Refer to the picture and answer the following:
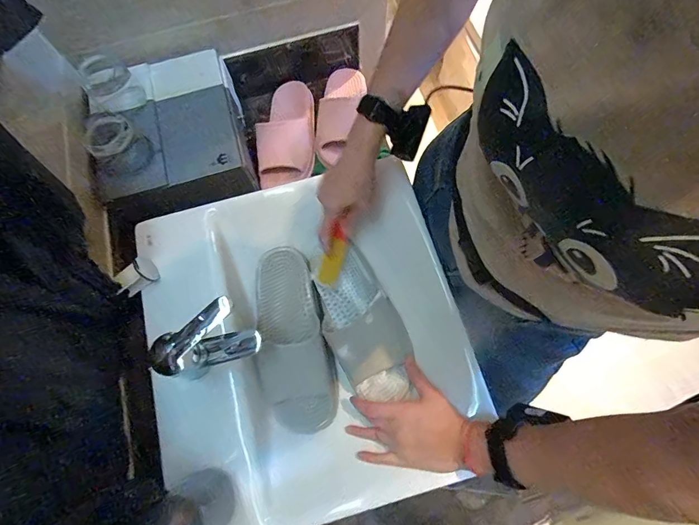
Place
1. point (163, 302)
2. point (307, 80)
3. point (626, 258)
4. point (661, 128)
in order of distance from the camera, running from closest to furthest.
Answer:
point (661, 128) < point (626, 258) < point (163, 302) < point (307, 80)

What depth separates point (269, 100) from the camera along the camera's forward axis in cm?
74.3

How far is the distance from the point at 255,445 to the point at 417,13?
0.555 metres

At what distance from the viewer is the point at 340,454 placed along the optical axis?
18.83 inches

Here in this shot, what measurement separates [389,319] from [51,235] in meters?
0.443

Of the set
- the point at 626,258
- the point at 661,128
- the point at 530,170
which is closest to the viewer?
the point at 661,128

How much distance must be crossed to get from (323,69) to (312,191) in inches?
13.08

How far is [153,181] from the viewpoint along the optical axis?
0.563 metres

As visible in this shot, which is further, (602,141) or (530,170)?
(530,170)

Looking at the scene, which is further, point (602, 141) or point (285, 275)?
point (285, 275)

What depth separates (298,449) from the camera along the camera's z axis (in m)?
0.483

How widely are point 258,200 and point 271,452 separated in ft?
1.182

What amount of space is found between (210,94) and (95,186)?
0.240 metres

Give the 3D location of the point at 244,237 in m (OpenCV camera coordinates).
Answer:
(-0.162, -0.039, 0.550)

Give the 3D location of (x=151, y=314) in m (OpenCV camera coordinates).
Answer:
(-0.286, 0.075, 0.514)

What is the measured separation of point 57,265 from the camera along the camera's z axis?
0.448m

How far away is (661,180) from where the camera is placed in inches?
6.25

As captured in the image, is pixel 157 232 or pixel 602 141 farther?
pixel 157 232

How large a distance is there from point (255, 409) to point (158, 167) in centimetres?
40.5

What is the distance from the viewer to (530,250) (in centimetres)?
27.2

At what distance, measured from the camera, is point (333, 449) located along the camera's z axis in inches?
19.02

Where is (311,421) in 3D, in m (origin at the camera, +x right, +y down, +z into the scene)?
(-0.054, 0.225, 0.504)

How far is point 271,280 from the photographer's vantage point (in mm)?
551
